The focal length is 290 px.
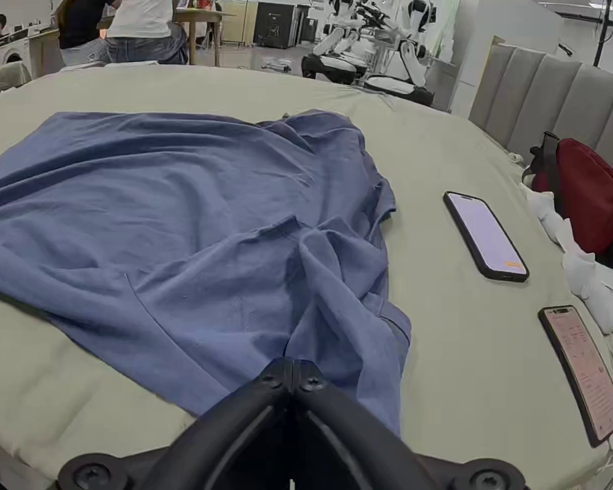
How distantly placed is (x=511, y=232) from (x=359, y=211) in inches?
9.85

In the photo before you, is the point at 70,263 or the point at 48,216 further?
the point at 48,216

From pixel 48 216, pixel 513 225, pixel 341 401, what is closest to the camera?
pixel 341 401

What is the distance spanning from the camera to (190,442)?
59mm

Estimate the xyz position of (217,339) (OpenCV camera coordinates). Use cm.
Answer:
(-5.1, 5.5, 15.4)

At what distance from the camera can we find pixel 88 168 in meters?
0.272

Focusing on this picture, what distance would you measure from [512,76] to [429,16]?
2.146 m

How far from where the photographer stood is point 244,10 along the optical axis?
5287mm

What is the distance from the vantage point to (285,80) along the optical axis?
847 mm

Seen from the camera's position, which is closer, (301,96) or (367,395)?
(367,395)

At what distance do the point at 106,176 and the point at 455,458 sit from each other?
416mm

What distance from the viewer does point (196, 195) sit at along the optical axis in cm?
26.8

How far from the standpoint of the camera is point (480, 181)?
46.0 centimetres

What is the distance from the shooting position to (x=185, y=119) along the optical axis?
392 mm

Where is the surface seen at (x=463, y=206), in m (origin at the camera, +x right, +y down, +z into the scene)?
(0.220, -0.053, 0.359)

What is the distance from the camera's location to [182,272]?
0.184 metres

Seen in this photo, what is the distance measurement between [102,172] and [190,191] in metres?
0.130

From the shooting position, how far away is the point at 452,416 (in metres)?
0.154

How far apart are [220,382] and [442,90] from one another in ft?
11.962

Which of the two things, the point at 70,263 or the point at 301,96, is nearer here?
the point at 70,263

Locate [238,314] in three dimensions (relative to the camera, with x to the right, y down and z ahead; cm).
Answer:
(-4.4, 4.5, 17.9)

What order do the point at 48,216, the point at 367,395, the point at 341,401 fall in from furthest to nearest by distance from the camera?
1. the point at 48,216
2. the point at 367,395
3. the point at 341,401

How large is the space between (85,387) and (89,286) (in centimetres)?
7.1
